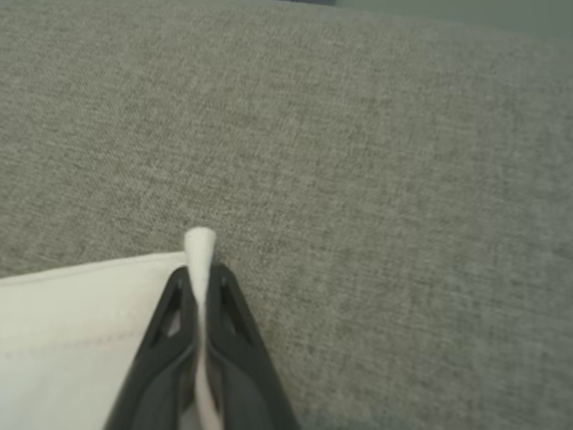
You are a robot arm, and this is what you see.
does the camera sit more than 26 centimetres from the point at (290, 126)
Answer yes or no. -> no
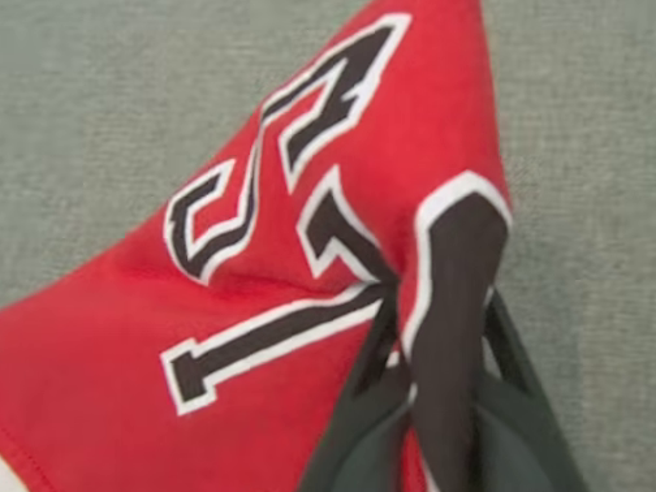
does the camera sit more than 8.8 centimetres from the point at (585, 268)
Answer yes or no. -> yes
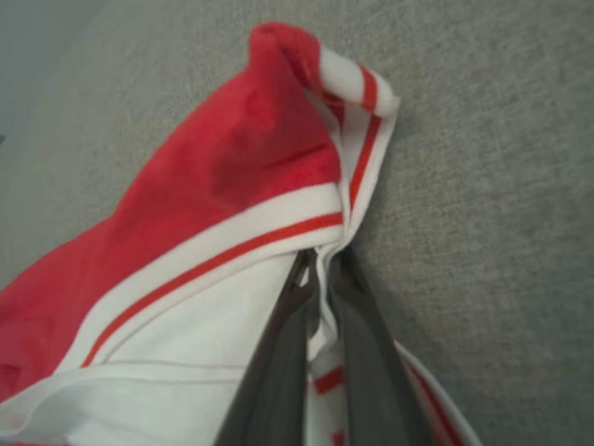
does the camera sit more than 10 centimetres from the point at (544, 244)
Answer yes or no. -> no
